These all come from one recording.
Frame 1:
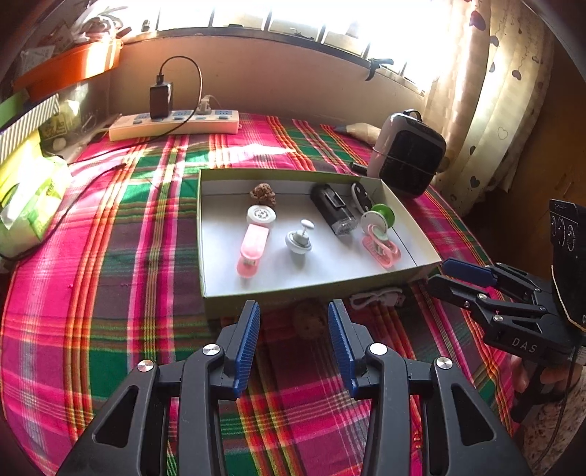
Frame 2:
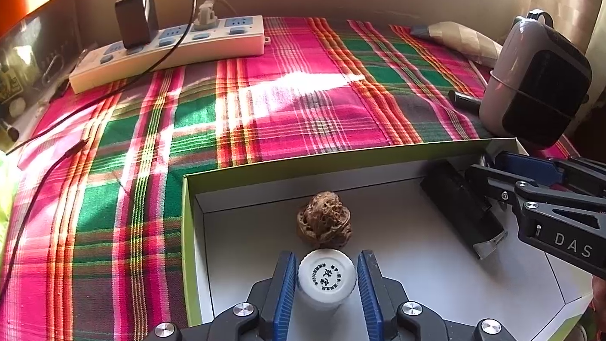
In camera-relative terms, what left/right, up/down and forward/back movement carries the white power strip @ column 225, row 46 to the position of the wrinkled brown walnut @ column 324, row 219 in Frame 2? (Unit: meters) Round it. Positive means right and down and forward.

[+0.11, +0.17, -0.12]

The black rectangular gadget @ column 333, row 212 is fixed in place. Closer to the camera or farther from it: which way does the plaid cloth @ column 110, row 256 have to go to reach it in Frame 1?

farther

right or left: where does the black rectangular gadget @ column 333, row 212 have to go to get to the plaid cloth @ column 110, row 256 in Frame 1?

left

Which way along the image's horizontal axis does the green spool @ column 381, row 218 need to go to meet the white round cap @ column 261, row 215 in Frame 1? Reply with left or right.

left

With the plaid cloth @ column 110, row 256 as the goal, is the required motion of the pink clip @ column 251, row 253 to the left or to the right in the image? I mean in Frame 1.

left

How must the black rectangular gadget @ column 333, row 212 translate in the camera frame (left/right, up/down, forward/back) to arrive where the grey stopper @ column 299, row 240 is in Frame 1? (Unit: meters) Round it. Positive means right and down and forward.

[-0.04, +0.03, -0.04]

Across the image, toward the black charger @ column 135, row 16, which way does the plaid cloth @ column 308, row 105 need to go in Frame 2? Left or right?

left

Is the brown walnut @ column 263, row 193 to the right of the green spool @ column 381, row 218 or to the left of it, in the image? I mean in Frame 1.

left

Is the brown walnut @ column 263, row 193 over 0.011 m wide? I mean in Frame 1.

Yep.

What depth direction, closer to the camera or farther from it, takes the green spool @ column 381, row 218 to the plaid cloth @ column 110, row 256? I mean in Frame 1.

closer

